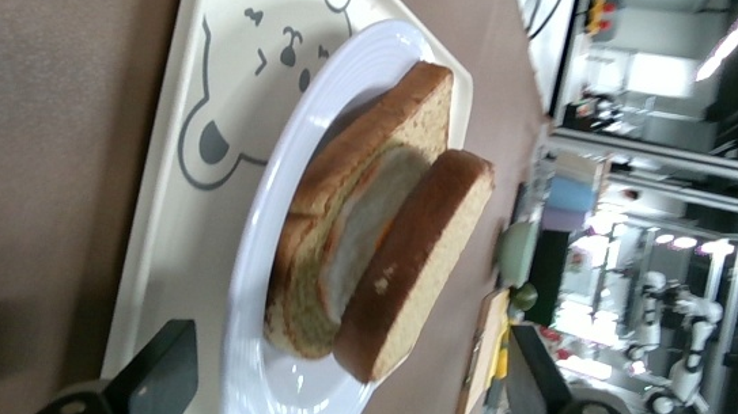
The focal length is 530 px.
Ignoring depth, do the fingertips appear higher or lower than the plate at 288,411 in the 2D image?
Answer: The fingertips are higher in the 2D image.
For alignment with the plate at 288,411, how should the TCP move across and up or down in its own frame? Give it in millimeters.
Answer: Shift 37 mm left and 67 mm down.
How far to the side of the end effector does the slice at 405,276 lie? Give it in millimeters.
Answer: My estimate is 17 mm right.
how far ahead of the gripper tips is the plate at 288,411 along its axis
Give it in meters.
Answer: Roughly 0.079 m ahead of the tips.
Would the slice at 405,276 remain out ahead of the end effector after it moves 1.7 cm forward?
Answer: yes
